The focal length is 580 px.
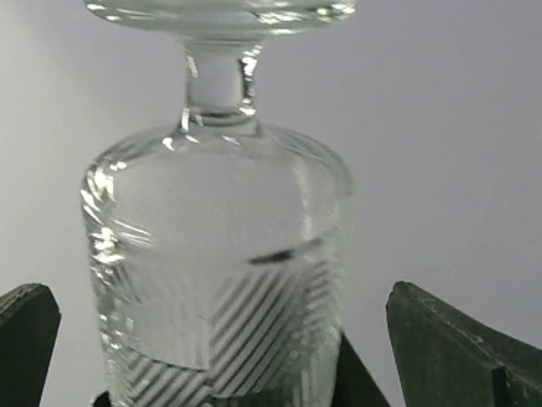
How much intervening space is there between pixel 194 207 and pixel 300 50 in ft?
1.825

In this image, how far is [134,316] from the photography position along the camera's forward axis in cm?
14.0

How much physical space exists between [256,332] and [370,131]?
0.538 metres

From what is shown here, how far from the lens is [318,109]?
65.5 centimetres

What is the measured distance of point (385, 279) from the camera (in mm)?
635

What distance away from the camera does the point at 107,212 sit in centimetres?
14.0

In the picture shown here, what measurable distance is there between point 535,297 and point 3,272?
595 mm

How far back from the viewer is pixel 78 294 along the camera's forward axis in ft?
2.104

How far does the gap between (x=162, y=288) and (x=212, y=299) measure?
0.012 m

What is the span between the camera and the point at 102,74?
663mm

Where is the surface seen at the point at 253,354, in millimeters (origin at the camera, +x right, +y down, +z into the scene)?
(-4, 37, 139)

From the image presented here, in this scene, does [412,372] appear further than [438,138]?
No

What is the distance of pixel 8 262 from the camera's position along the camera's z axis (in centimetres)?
64.6

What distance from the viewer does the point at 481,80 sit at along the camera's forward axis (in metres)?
0.655

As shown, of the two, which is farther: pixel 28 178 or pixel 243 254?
pixel 28 178

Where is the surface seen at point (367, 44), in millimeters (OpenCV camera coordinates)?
(108, -178, 661)

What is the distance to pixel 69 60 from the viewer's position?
0.665 meters

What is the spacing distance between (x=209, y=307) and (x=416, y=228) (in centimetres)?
53.5

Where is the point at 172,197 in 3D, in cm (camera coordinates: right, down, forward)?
(-2.4, -0.1, 13.7)

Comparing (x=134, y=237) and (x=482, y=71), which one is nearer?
(x=134, y=237)

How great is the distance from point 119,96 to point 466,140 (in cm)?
39.3
